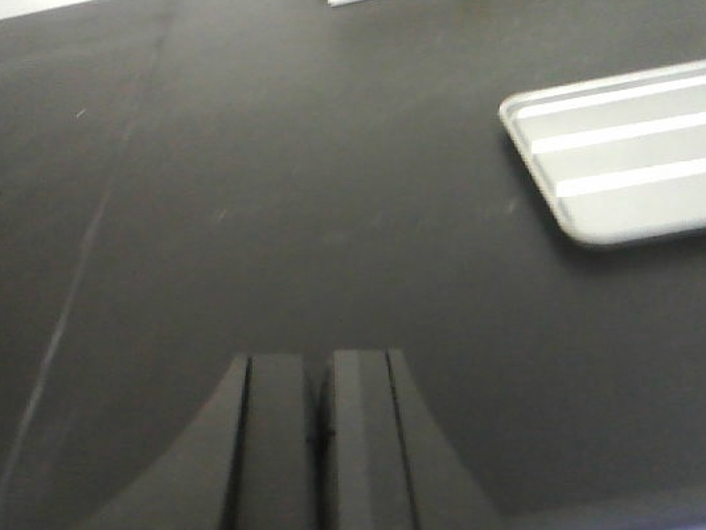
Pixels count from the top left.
Compare the depth of the spot at <192, 516> and the spot at <455, 237>. Which is farther?
the spot at <455, 237>
Compare the depth of the spot at <210, 17> and the spot at <421, 357>. Which is farther?
the spot at <210, 17>
Compare the depth of the spot at <132, 118> and the spot at <603, 386>. Which is farther?
the spot at <132, 118>
how far away is the spot at <151, 73> from the camera in this shot
roughly 0.586 m
